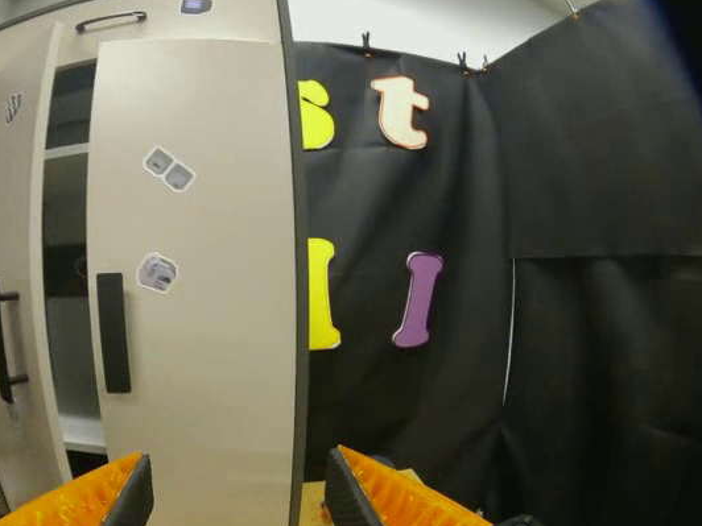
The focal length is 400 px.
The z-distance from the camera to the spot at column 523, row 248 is 121.5 centimetres.
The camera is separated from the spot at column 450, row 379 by 119.4 centimetres.
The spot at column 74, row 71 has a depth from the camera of 44.8 centimetres.
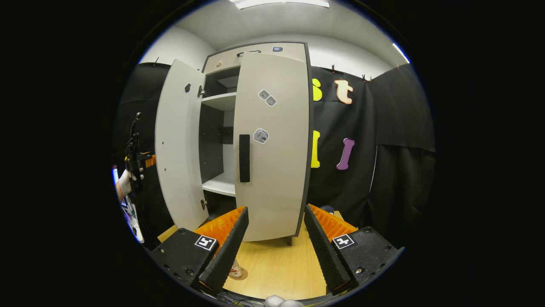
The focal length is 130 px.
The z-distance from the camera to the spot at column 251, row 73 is 36.3 centimetres.
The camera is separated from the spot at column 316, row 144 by 98.7 centimetres.
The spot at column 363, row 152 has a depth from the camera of 93.7 centimetres.
